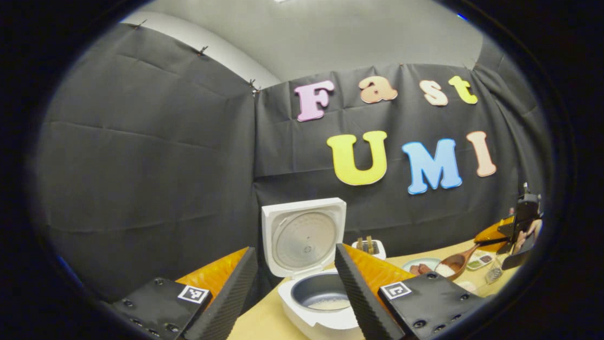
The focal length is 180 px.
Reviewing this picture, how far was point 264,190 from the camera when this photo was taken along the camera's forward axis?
1.149m

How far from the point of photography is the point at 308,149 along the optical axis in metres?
1.097

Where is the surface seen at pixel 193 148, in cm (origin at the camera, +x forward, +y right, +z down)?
(77.1, -56.4, -13.0)

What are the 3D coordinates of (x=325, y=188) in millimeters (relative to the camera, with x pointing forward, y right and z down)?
(1001, 140, 124)

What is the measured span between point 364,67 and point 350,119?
0.562 metres

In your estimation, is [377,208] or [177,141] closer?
[177,141]

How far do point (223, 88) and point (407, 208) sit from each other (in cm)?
146.7

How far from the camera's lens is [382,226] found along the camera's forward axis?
84.8 centimetres

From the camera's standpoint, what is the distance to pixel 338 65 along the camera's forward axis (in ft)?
7.474

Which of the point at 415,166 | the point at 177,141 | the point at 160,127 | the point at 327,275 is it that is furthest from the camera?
the point at 415,166

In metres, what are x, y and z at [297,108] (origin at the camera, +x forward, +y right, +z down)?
(1.205, -0.031, -0.511)

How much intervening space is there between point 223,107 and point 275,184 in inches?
27.47

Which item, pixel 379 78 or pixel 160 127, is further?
pixel 379 78

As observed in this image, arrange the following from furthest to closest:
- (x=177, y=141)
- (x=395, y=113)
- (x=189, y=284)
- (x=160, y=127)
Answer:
(x=395, y=113) → (x=177, y=141) → (x=160, y=127) → (x=189, y=284)

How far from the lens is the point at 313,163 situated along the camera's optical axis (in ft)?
3.483

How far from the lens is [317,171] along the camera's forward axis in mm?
1040

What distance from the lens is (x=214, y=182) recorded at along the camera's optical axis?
88.0 centimetres

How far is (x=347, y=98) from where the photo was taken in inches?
42.08

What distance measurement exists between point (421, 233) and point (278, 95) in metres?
1.506

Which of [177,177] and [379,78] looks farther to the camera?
[379,78]

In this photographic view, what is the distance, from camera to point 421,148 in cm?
81.4

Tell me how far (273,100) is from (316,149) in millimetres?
639

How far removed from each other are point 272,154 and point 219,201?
0.515 metres
